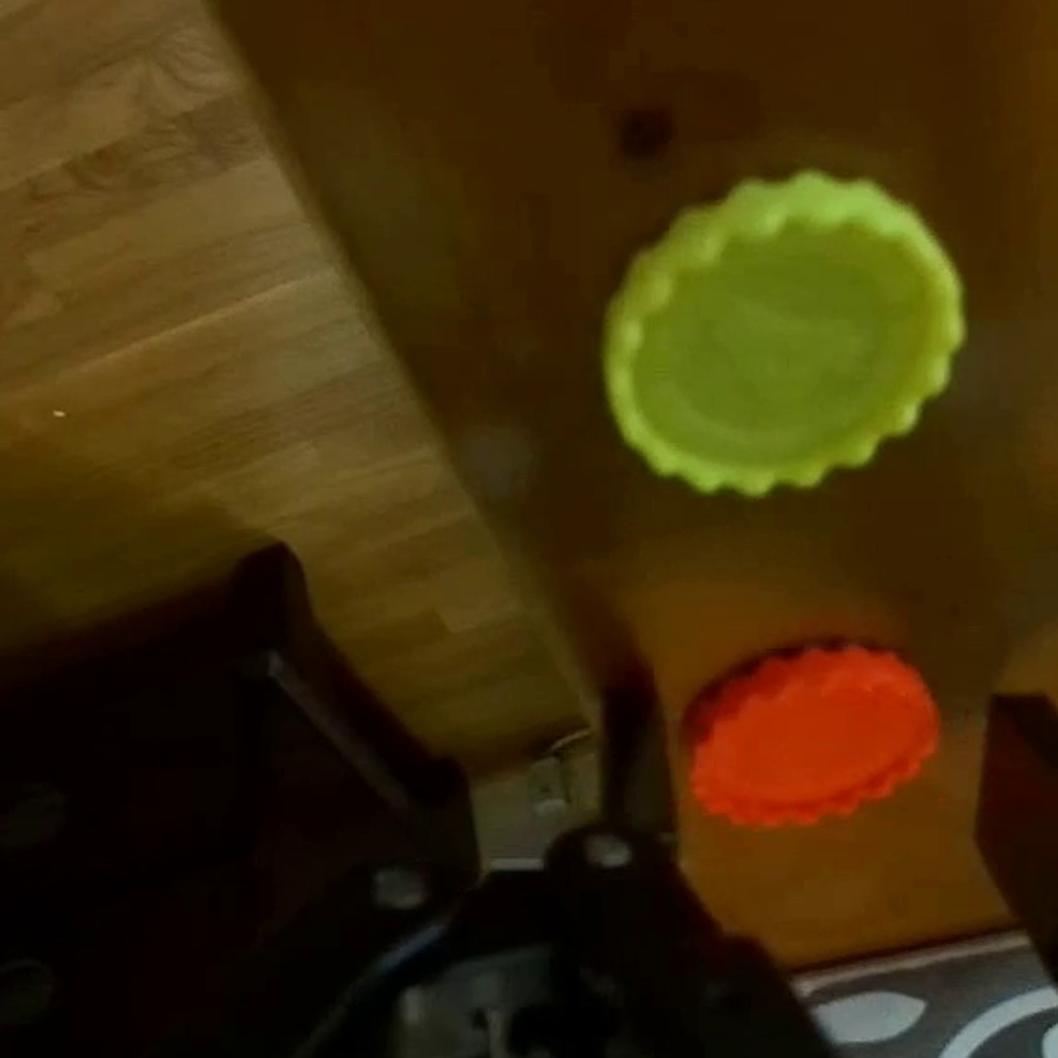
> I need the image direction: is the yellow-green token near (787, 333) up or down from the red token near (814, 733) in this shot?
Up
> Is the yellow-green token near (787, 333) wider than a width of 2 cm?
Yes
> which direction does the yellow-green token near (787, 333) have to move sideways to be centered in the pic?
Left
> Which way, right or left, should the red token near (814, 733) be shifted to be centred horizontally in the image?
Left
